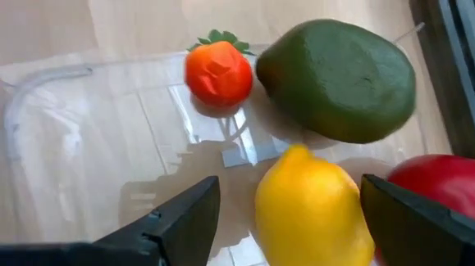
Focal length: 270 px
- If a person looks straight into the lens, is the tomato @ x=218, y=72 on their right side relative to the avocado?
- Yes.
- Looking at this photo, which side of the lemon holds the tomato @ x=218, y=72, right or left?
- Left.
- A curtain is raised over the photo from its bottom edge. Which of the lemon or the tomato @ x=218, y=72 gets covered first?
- The lemon.
